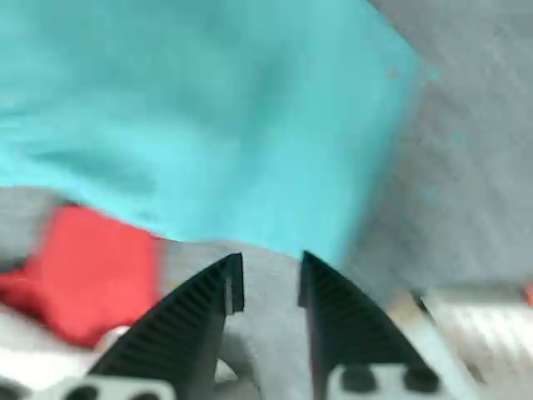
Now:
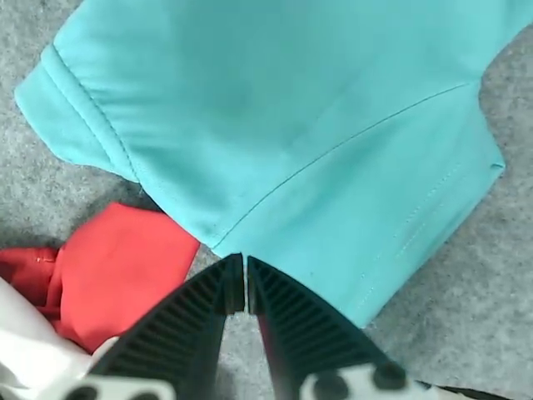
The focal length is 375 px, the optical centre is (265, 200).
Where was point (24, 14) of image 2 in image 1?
out of view
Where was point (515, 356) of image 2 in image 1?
[508, 242]
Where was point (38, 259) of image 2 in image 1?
[19, 279]
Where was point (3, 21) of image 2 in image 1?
out of view
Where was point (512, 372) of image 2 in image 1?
[511, 258]
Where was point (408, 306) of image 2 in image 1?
[384, 223]
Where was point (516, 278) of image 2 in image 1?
[486, 164]
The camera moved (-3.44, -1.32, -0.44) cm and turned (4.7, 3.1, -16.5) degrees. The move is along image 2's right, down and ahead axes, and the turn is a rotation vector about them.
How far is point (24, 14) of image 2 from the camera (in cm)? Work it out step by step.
Same point in image 1: out of view, so can't triangulate
Depth ≈ 18.4 cm
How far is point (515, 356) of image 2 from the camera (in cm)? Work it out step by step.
Same point in image 1: (508, 242)
Lens distortion: small
Corrected for the turn = (508, 242) rotated by (-4.7, -3.1, 16.5) degrees = (459, 335)
Shift in x = 459 - 515 = -56 px
Pixels from centre = 459 - 265 = 194 px
Depth = (focal length * move right - pixels from centre * move ahead) / shift = (375 * (-3.44) - 194 * (-0.44)) / (-56) = (-1290 - (-85.36)) / (-56) = -1204.64 / (-56) = 21.5 cm
